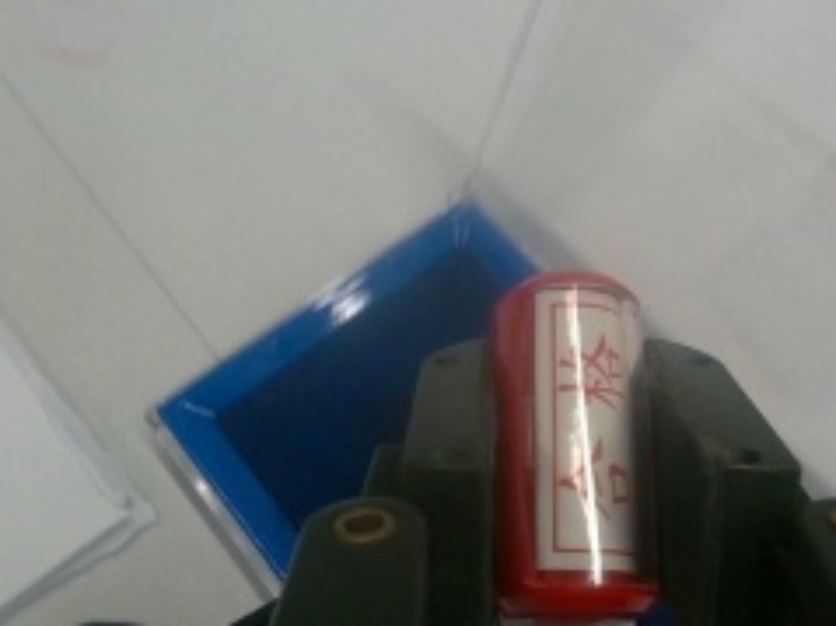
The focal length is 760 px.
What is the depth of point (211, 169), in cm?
19.9
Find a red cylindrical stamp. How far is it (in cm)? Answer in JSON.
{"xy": [575, 536], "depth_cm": 8.5}
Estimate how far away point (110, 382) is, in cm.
17.2
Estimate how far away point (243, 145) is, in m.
0.203
